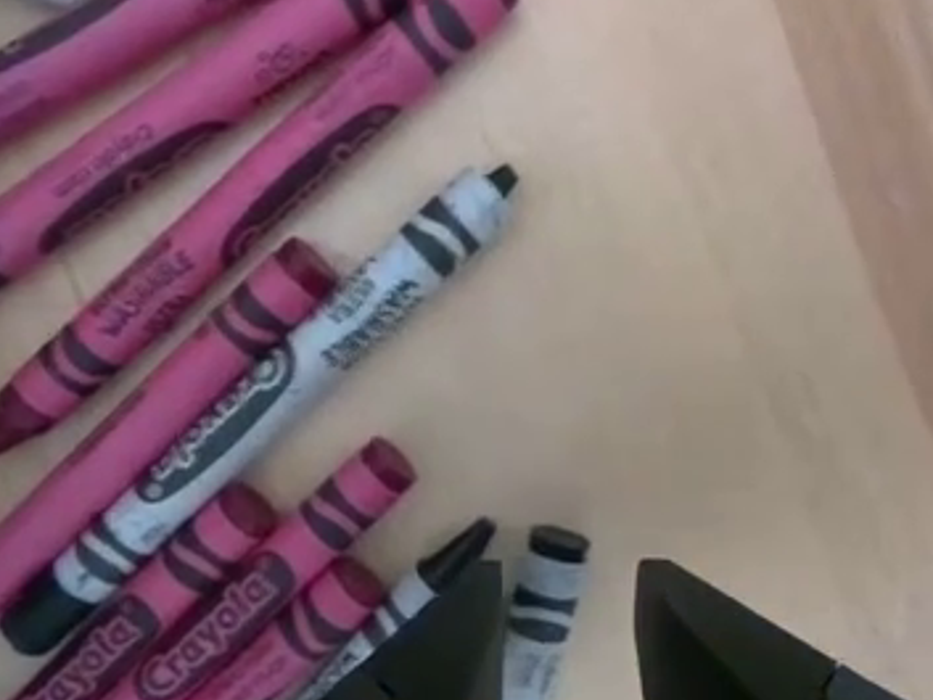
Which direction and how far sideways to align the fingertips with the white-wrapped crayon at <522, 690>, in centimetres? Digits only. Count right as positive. -0.8
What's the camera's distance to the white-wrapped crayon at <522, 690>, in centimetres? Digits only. 11.9
